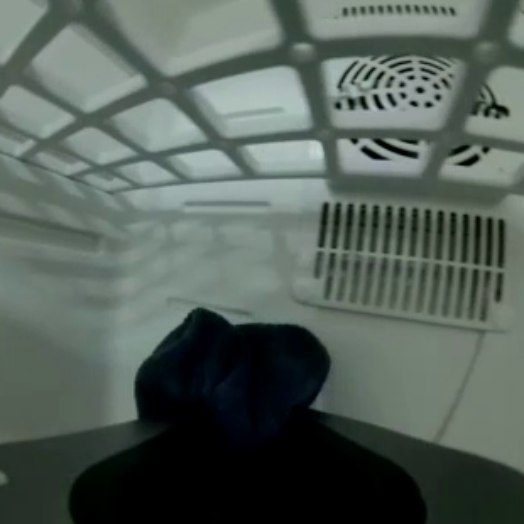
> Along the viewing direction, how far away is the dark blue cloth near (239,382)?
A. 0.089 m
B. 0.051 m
A
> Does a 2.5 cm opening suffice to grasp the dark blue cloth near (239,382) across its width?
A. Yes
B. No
B
